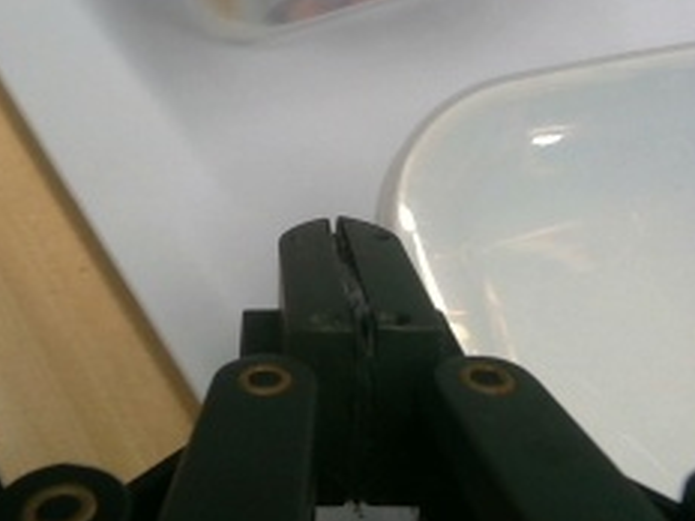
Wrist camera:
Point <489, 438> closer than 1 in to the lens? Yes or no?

no

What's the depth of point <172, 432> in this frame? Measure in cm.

approx. 16.6 cm

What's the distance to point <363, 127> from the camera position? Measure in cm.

approx. 18.4 cm

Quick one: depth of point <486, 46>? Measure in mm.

approx. 195 mm

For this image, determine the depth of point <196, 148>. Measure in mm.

approx. 179 mm

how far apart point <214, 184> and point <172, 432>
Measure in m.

approx. 0.067 m

